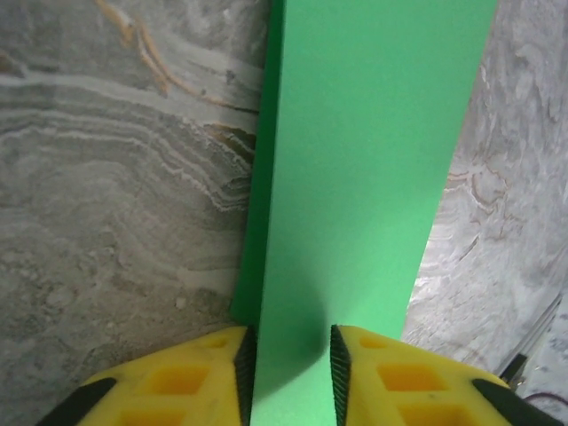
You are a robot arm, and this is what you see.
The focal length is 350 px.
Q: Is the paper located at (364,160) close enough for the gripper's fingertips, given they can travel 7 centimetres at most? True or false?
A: True
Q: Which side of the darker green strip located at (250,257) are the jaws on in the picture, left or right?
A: Right
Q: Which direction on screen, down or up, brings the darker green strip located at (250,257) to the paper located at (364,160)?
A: Up
